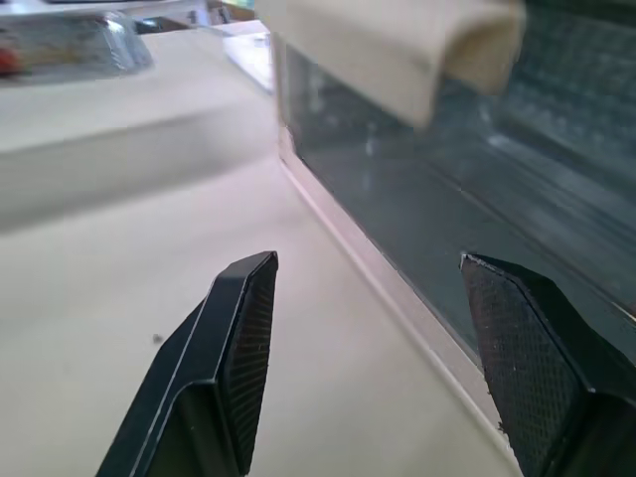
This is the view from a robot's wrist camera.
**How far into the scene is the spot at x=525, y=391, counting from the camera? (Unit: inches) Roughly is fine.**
approx. 3 inches

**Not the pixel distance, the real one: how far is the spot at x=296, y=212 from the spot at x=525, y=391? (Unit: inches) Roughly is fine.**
approx. 10 inches

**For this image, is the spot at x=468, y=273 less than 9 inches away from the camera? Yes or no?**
yes

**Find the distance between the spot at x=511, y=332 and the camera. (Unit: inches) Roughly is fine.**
approx. 3 inches

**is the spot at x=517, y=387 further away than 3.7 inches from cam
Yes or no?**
no

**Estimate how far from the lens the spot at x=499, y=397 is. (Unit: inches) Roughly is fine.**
approx. 3 inches

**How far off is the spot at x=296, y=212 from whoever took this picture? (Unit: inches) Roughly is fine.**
approx. 12 inches

